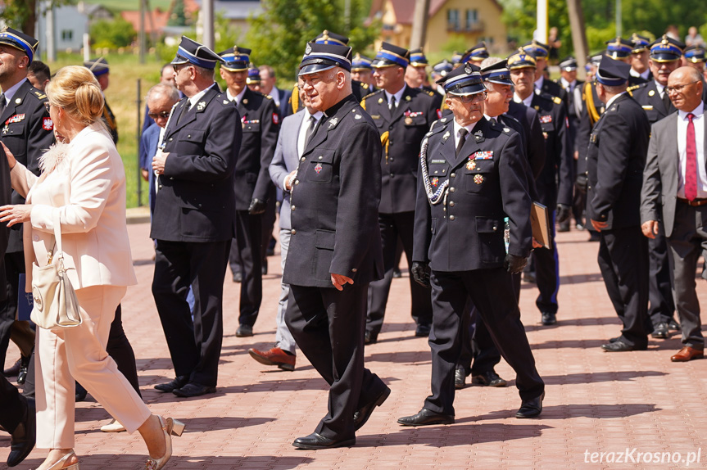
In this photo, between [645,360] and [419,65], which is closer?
[645,360]

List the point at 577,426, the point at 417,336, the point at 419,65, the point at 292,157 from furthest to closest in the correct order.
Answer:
1. the point at 419,65
2. the point at 417,336
3. the point at 292,157
4. the point at 577,426

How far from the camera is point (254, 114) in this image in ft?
53.8

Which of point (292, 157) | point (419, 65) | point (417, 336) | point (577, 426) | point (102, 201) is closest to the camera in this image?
point (102, 201)

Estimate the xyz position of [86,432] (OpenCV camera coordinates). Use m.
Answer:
(-1.63, 1.21, 10.40)

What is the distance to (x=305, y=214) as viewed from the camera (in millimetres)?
9737

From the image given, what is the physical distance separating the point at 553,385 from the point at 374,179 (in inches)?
133

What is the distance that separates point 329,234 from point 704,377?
4.05 metres

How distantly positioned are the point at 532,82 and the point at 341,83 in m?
6.70

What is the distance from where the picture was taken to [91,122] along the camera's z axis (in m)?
8.66

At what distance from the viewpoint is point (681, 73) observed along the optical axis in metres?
13.2

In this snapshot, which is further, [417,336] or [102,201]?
[417,336]

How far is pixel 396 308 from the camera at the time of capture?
58.2 ft

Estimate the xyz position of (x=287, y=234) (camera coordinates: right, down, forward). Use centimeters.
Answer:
(-52, 0, 1329)

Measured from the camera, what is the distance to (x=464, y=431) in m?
10.3

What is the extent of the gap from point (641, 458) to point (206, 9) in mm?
18427

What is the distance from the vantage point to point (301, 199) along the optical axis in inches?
384

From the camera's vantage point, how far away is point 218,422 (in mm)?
10807

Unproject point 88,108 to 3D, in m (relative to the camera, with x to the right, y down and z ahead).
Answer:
(-1.34, -0.64, 8.59)

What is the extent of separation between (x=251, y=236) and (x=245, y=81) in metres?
1.57

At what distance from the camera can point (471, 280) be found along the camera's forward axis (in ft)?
34.6

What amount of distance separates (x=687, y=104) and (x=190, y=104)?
12.9 feet

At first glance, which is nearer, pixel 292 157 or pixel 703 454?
pixel 703 454
